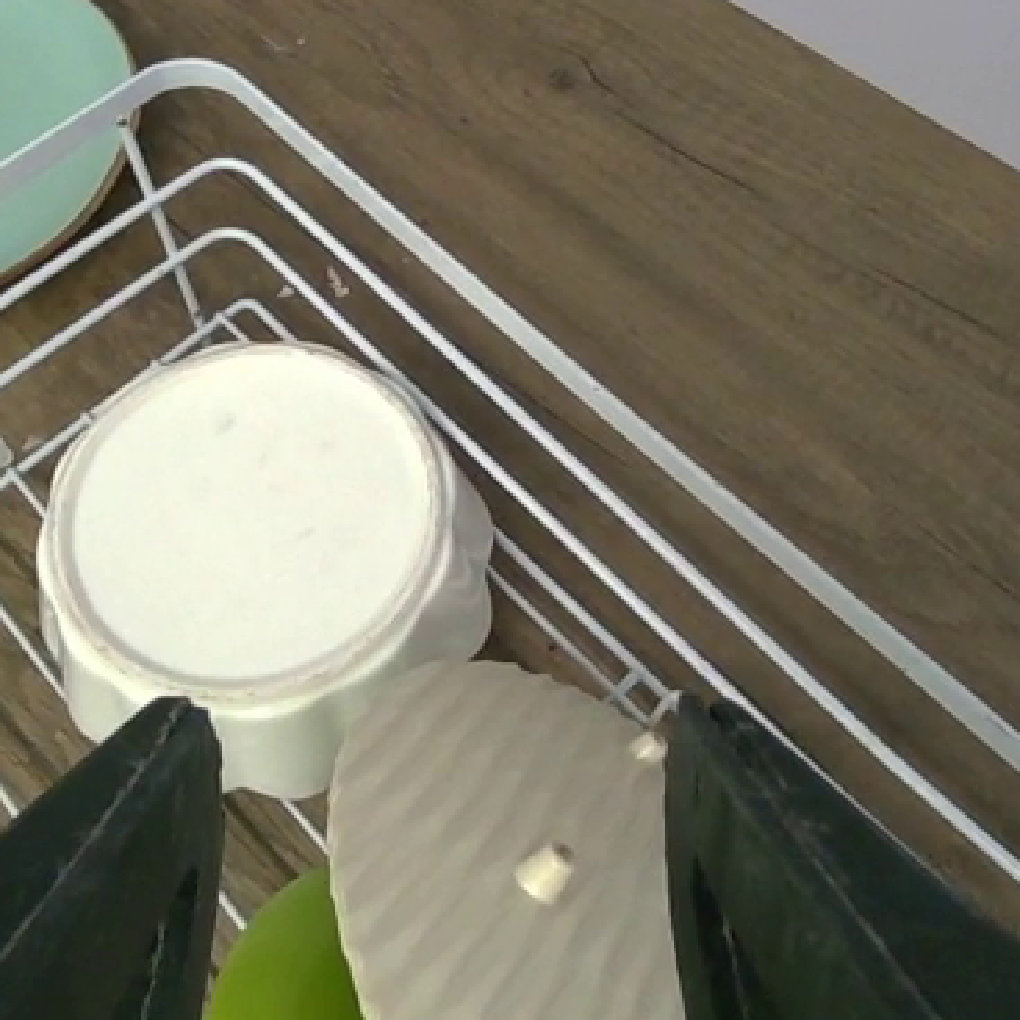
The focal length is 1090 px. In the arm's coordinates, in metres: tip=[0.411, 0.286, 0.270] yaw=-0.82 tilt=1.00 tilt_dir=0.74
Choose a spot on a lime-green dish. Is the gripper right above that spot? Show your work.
Lime-green dish: pixel (286, 982)
Going straight down, the gripper lands at: (431, 914)
Error right in the picture ≈ -0.029 m
Error up in the picture ≈ -0.010 m
Picture right, in the arm's axes = (cos(yaw), sin(yaw)) = (cos(-0.82), sin(-0.82)) = (0.682, -0.731)
Picture up, in the arm's axes = (-sin(yaw), cos(yaw)) = (0.731, 0.682)
Move = error right × picture right + error up × picture up = -0.029 × (0.682, -0.731) + (-0.010) × (0.731, 0.682) = (-0.027, 0.014) m
Goal = tip + move = (0.411, 0.286) + (-0.027, 0.014) = (0.384, 0.300) m
Distance to move = √((-0.027)² + 0.014²) = 0.030 m
Lined up (within 0.02 m)? 0.030 ≥ 0.02, so no
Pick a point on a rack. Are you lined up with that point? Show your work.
Rack: pixel (564, 594)
Going straight down, the gripper lands at: (431, 914)
Error right in the picture ≈ 0.044 m
Error up in the picture ≈ 0.109 m
Picture right, in the arm's axes = (cos(yaw), sin(yaw)) = (cos(-0.82), sin(-0.82)) = (0.682, -0.731)
Picture up, in the arm's axes = (-sin(yaw), cos(yaw)) = (0.731, 0.682)
Move = error right × picture right + error up × picture up = 0.044 × (0.682, -0.731) + 0.109 × (0.731, 0.682) = (0.110, 0.042) m
Goal = tip + move = (0.411, 0.286) + (0.110, 0.042) = (0.521, 0.328) m
Distance to move = √(0.110² + 0.042²) = 0.118 m
Lined up (within 0.02 m)? 0.118 ≥ 0.02, so no
